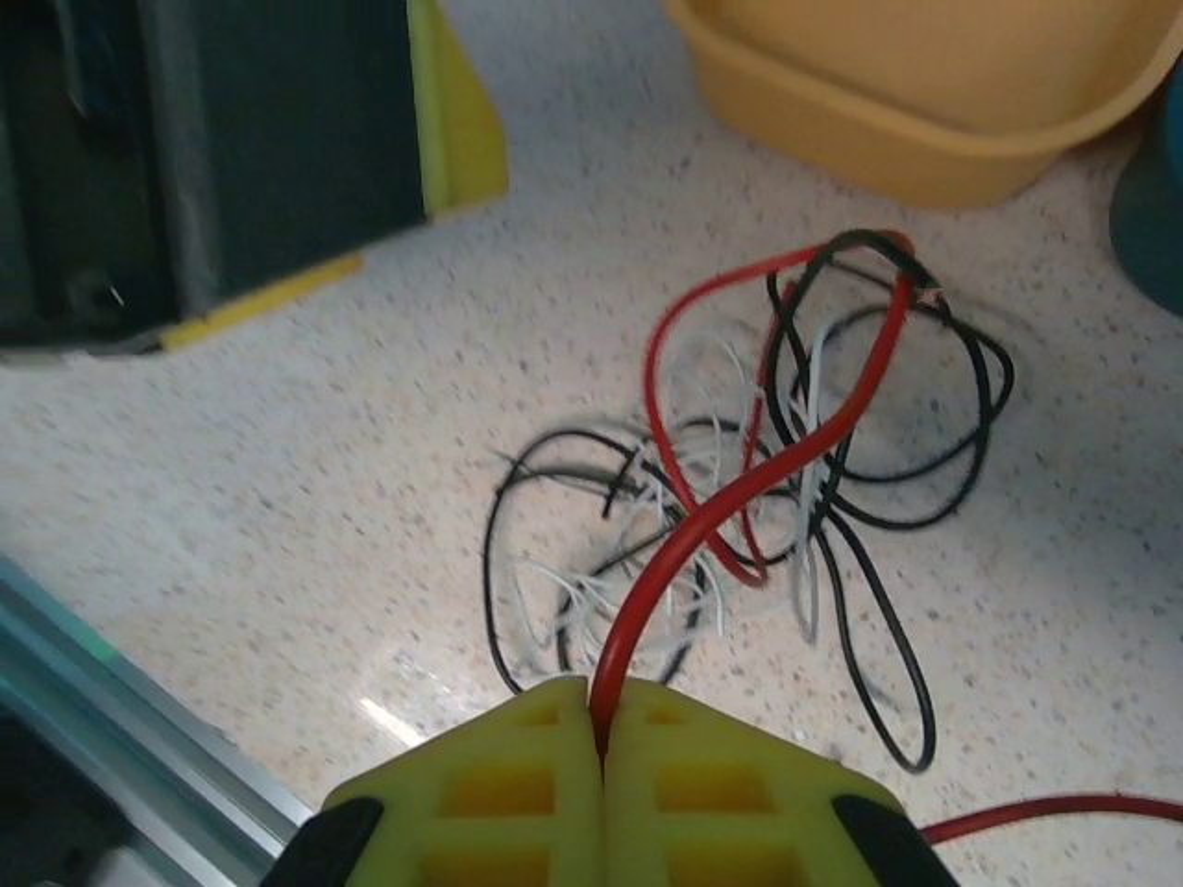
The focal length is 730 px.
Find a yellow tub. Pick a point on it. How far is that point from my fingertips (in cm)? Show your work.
Where the fingertips would meet: at (605, 719), depth ≈ 9.3 cm
Yellow tub: at (938, 102), depth ≈ 27.4 cm
Ahead = object depth - fingertip depth = 27.4 - 9.3 = 18.1 cm
Right of the fingertips ≈ 13.0 cm
Down from the fingertips ≈ -16.8 cm
Total distance = √(ahead² + right² + down²) = √(18.1² + 13.0² + (-16.8)²) = 27.9 cm
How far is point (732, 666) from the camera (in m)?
0.26
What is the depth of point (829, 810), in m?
0.06
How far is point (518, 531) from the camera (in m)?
0.28
